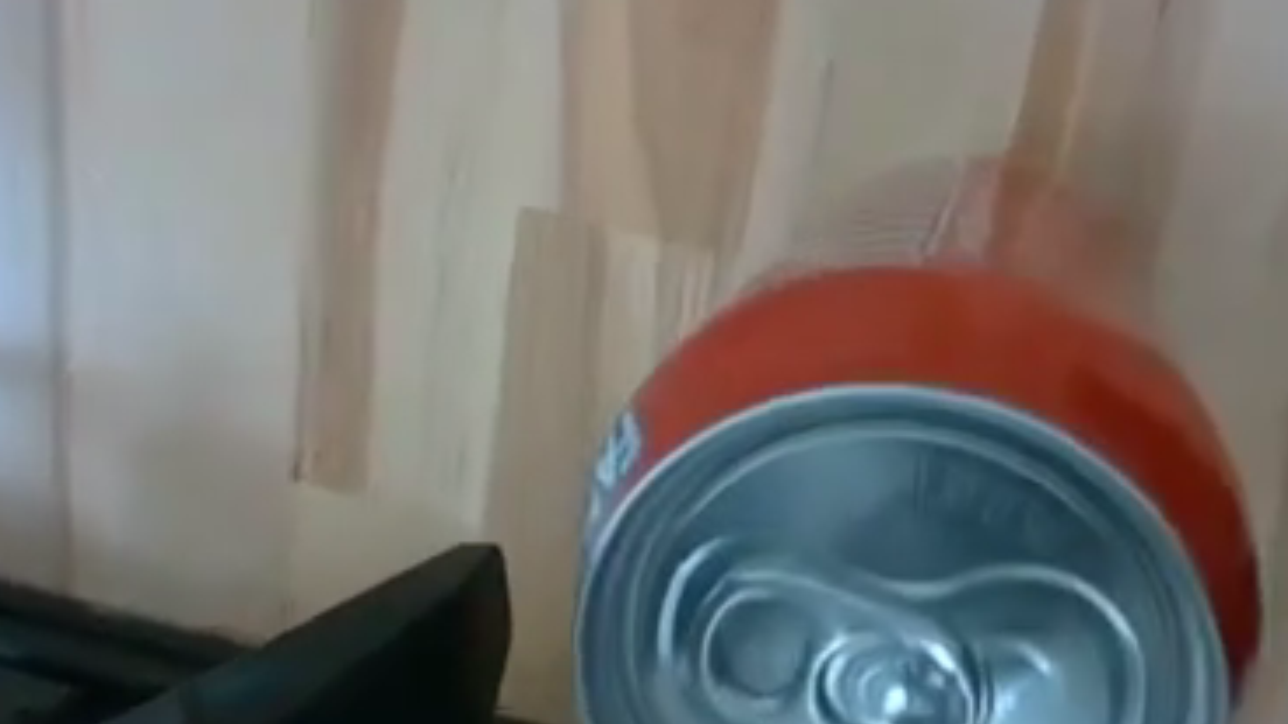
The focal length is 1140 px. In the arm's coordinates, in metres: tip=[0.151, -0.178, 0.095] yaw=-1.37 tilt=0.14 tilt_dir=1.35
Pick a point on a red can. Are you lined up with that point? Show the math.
Red can: at (908, 648)
Spot straight below the gripper: (908, 595)
Gap right in the picture ≈ 0.000 m
Gap up in the picture ≈ 0.007 m (measured parallel to the ground, though from here the point appears below the landing spot)
Picture right, in the arm's axes = (cos(yaw), sin(yaw)) = (cos(-1.37), sin(-1.37)) = (0.199, -0.980)
Picture up, in the arm's axes = (-sin(yaw), cos(yaw)) = (0.980, 0.199)
Move = gap right × picture right + gap up × picture up = 0.000 × (0.199, -0.980) + 0.007 × (0.980, 0.199) = (0.007, 0.001) m
New position = tip + move = (0.151, -0.178) + (0.007, 0.001) = (0.158, -0.177) m
Length of the move = √(0.007² + 0.001²) = 0.007 m
Lined up (within 0.02 m)? 0.007 < 0.02, so yes
